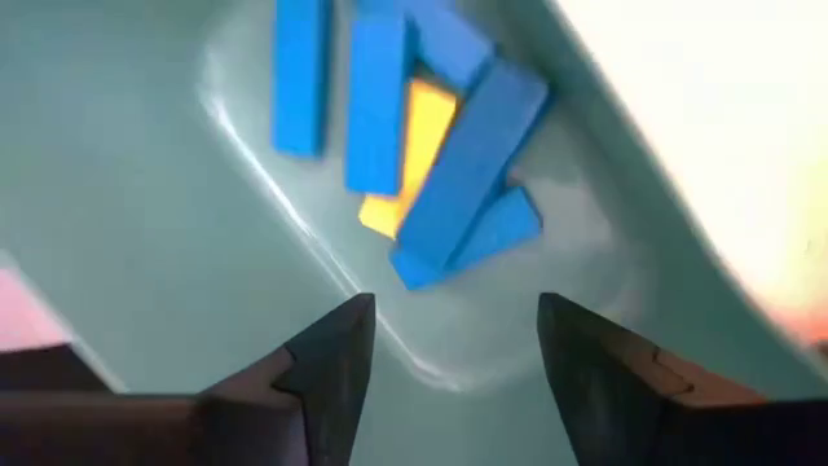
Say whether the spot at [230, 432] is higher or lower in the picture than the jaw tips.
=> lower
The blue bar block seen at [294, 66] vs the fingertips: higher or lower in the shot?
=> higher
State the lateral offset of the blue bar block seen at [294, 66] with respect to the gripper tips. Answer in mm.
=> 68 millimetres left
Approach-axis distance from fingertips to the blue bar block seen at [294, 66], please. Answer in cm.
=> 11.6 centimetres
